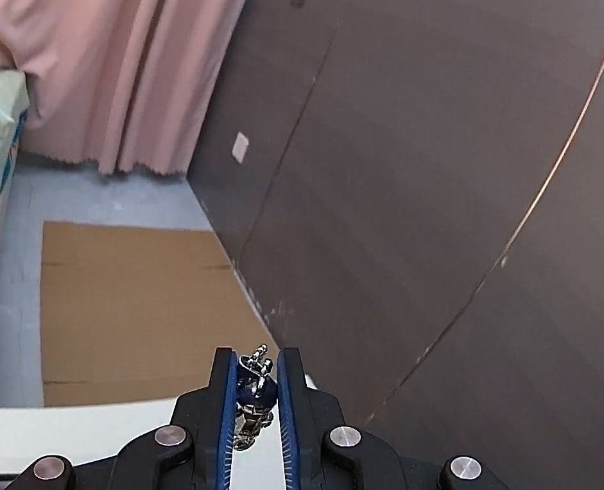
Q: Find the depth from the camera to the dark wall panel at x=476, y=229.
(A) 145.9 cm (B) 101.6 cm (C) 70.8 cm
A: C
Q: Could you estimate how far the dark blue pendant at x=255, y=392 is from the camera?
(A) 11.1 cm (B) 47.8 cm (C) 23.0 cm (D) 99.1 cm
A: A
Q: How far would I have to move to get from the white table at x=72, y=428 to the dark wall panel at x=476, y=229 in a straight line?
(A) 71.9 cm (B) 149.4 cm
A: A
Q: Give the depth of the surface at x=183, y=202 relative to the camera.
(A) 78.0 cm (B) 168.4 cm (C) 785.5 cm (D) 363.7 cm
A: B
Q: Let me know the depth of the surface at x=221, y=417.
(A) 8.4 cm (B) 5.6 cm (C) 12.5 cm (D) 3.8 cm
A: A
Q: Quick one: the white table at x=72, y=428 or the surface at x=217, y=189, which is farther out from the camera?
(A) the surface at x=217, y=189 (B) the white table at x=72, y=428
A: A
